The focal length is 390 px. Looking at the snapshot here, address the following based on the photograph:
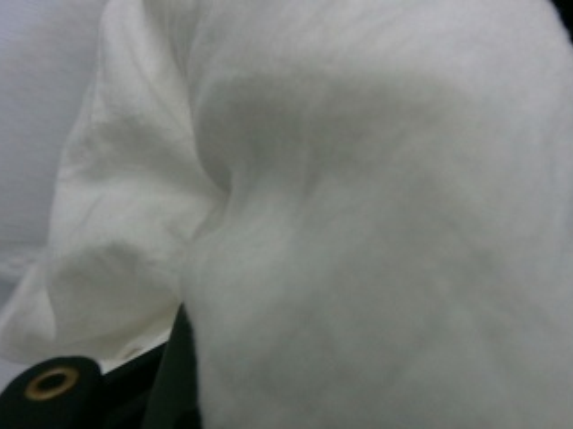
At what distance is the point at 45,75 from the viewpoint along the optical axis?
11.36 inches

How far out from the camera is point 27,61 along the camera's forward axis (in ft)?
0.952

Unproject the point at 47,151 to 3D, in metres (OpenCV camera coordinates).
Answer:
(-0.149, -0.040, 0.255)

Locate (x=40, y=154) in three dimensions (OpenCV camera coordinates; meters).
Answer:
(-0.152, -0.037, 0.252)

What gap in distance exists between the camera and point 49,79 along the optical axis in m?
0.288

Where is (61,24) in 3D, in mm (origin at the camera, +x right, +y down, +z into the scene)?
(-179, -152, 323)

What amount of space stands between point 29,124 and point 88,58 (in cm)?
8.2

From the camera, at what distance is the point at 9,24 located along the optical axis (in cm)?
30.5

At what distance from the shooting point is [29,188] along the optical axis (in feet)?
0.778

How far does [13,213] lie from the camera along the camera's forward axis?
0.226 metres

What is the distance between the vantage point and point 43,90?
28.1cm

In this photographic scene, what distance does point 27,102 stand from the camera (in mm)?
271

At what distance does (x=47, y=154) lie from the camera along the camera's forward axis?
253mm
